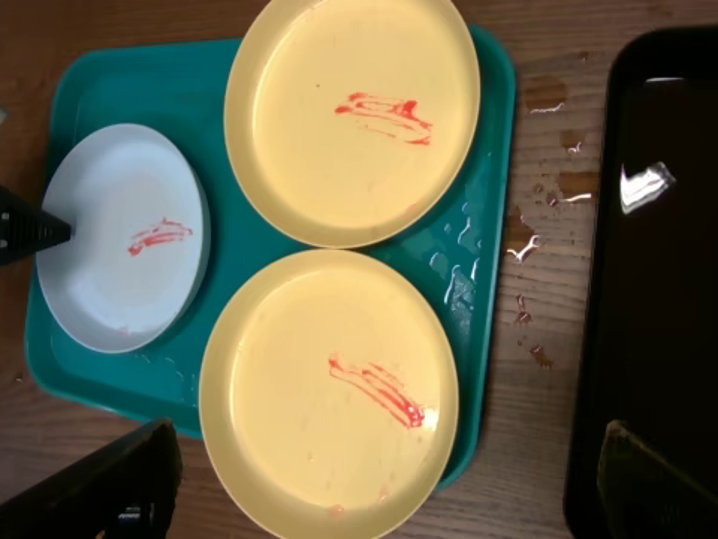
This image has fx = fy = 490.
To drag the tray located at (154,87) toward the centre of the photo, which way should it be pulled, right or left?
right
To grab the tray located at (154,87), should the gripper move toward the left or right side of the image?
left
